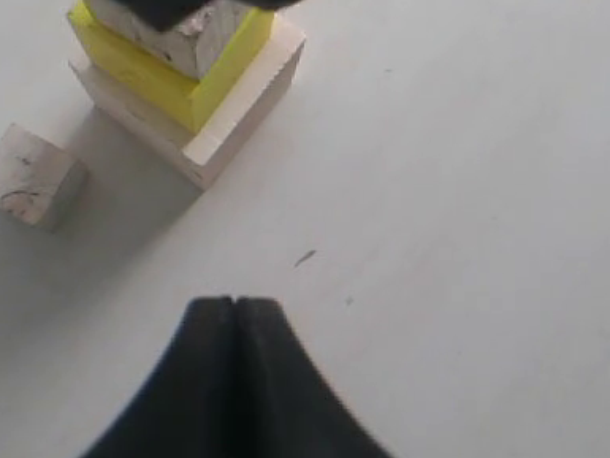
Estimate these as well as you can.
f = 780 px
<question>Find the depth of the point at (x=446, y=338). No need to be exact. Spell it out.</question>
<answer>four hundred twenty-eight millimetres</answer>
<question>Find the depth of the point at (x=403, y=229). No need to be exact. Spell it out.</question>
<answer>four hundred thirty-one millimetres</answer>
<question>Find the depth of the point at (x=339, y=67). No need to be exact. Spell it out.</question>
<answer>four hundred thirty-six millimetres</answer>
